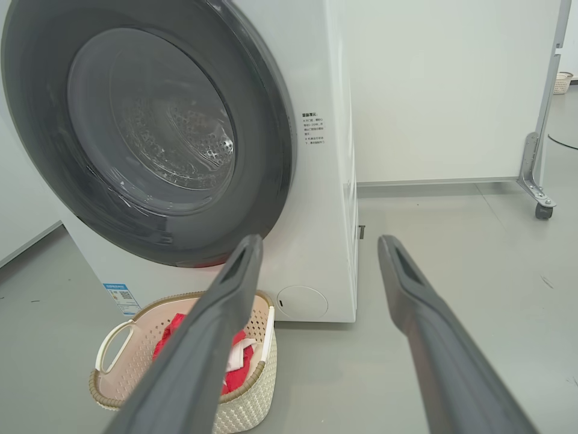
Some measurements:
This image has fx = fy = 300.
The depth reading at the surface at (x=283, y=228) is 0.52 metres.
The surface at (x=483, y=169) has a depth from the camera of 0.98 metres.
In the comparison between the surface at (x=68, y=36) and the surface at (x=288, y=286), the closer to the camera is the surface at (x=68, y=36).
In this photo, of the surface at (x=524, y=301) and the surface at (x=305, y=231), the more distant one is the surface at (x=524, y=301).
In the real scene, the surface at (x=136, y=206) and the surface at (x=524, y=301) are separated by 0.84 metres, point to point.
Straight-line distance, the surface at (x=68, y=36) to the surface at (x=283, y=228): 0.43 metres.
